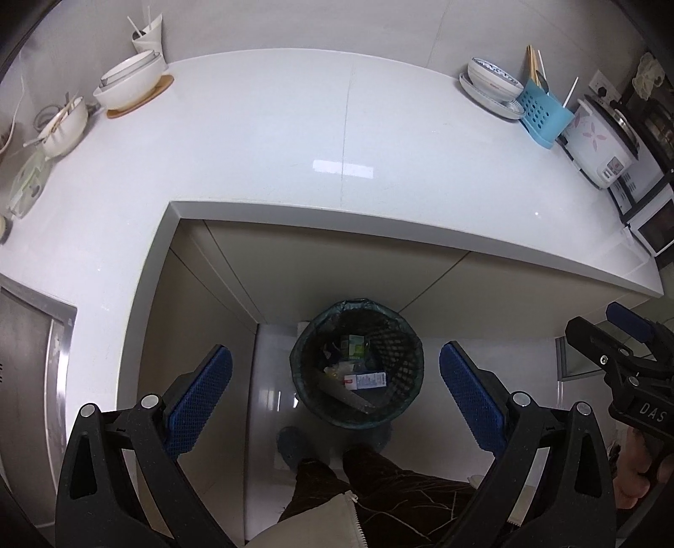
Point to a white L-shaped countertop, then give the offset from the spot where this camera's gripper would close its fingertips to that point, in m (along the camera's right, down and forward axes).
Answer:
(274, 139), offset (-0.058, -0.169, 0.093)

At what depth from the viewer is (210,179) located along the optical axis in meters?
0.195

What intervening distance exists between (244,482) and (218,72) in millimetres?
1028

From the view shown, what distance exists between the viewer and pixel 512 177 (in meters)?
0.256

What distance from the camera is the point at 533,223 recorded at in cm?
22.5

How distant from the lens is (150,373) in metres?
0.224

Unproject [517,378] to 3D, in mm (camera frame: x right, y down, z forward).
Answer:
(688, 383, 742)

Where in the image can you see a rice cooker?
(598, 143)

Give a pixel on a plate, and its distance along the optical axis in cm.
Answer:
[491, 105], 34.3 cm

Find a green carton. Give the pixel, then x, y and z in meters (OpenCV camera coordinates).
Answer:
(353, 347), at (0.046, 0.173, 0.622)

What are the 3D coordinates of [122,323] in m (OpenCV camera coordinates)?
(-0.150, 0.033, 0.136)

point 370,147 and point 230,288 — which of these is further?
point 230,288

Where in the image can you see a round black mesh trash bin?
[405,337]

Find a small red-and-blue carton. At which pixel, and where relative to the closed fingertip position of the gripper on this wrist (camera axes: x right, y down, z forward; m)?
(365, 382), offset (0.075, 0.214, 0.446)

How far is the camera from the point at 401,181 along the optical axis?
216 mm

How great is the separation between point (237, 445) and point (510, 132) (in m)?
0.944

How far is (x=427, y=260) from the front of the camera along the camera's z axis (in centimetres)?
34.8

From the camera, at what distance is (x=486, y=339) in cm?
73.3

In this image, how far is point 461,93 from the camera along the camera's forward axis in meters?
0.362

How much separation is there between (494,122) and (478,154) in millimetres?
172

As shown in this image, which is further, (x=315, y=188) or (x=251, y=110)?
(x=251, y=110)

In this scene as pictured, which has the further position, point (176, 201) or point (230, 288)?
point (230, 288)

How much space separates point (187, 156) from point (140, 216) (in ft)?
0.256
